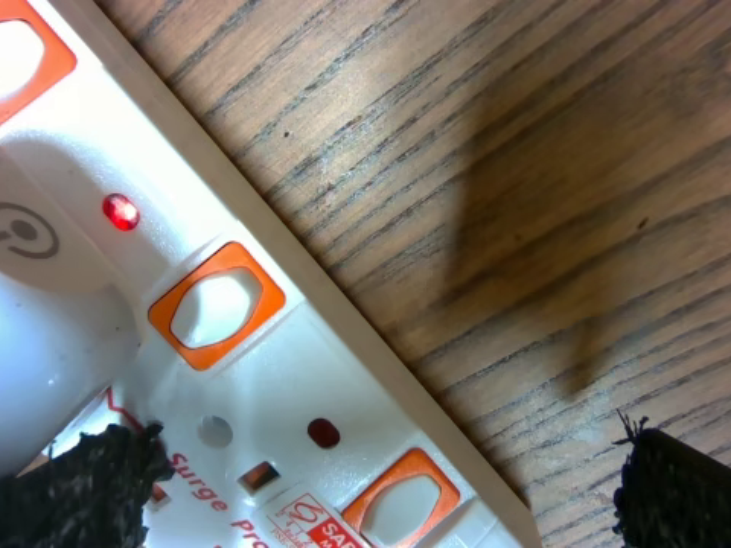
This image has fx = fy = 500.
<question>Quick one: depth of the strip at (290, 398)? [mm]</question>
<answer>96 millimeters</answer>
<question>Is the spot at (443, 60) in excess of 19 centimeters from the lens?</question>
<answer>No</answer>
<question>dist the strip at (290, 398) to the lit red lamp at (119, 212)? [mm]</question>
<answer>46 millimeters</answer>
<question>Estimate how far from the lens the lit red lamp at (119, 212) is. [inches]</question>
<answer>3.5 inches</answer>
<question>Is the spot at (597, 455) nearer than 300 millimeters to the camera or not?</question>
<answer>Yes</answer>
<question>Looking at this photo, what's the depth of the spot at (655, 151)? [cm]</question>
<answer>9.5 centimeters</answer>
